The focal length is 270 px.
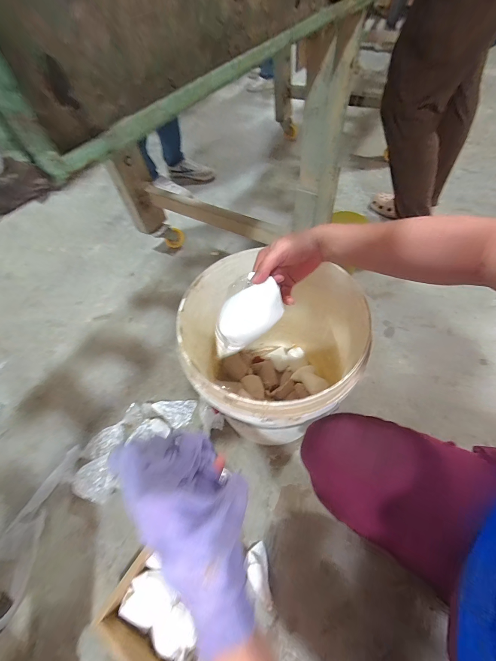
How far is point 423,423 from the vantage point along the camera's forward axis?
66.1 cm

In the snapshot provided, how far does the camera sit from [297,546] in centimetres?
55.4

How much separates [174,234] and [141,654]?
1083mm

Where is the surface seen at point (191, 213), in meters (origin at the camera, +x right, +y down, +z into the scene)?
(-0.173, -0.361, 0.837)

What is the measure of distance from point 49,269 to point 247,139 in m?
1.25

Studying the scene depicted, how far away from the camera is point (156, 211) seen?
0.98 meters

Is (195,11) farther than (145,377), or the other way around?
(145,377)

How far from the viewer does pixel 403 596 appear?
50.0 centimetres

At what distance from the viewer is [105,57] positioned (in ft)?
0.62

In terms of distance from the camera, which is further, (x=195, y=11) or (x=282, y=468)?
(x=282, y=468)

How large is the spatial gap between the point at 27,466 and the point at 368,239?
89.9cm

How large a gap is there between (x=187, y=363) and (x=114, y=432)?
0.45m

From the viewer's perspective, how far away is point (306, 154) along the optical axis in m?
0.49

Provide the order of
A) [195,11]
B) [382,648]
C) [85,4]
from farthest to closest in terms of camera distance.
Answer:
[382,648] → [195,11] → [85,4]

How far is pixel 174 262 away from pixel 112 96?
85.4 centimetres

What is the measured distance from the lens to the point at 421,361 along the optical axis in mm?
756

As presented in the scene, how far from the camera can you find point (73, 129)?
0.626 feet

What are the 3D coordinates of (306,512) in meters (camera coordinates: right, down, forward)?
(0.125, 0.391, 0.586)

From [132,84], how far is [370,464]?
480mm

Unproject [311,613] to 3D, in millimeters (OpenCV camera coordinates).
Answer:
(115, 513, 493)

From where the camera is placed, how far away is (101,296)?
0.96 metres

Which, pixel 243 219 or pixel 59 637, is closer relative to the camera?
pixel 59 637

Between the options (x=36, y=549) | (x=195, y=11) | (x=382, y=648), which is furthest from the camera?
(x=36, y=549)
